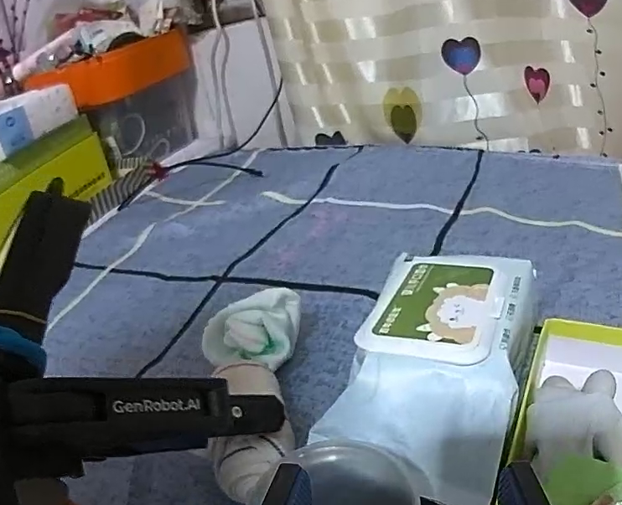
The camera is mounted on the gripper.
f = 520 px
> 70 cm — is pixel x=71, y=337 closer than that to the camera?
yes
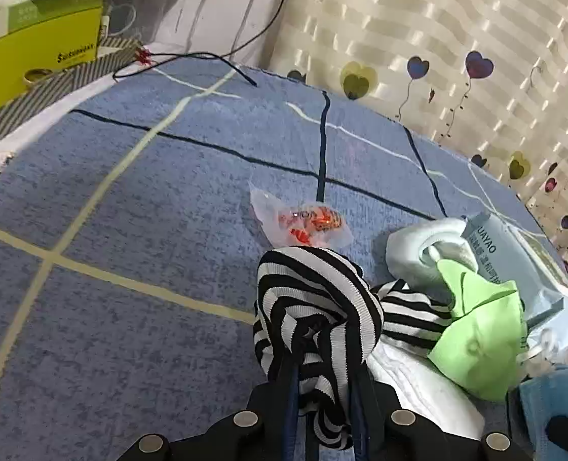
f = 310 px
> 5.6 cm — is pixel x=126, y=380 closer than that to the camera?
no
